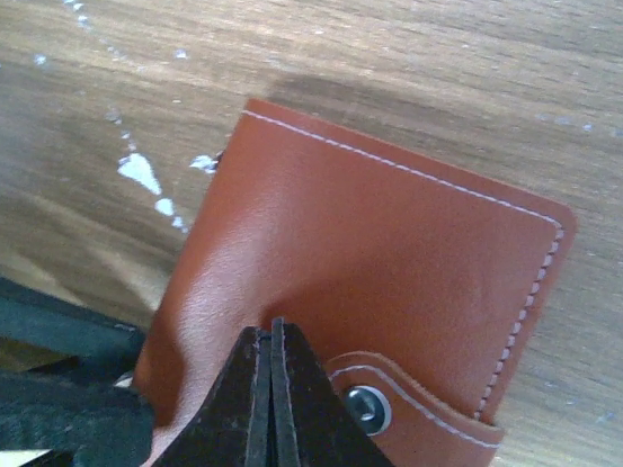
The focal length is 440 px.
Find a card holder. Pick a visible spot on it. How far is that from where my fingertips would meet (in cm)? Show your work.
Where the fingertips would meet: at (271, 350), depth ≈ 9.6 cm
Card holder: at (414, 265), depth ≈ 9.3 cm
Ahead = object depth - fingertip depth = 9.3 - 9.6 = -0.3 cm
Right of the fingertips ≈ 3.0 cm
Down from the fingertips ≈ -1.9 cm
Straight-line distance = sqrt(ahead^2 + right^2 + down^2) = sqrt((-0.3)^2 + 3.0^2 + (-1.9)^2) = 3.6 cm
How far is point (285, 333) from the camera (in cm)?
8.6
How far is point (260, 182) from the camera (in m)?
0.099
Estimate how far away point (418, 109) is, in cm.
10.5
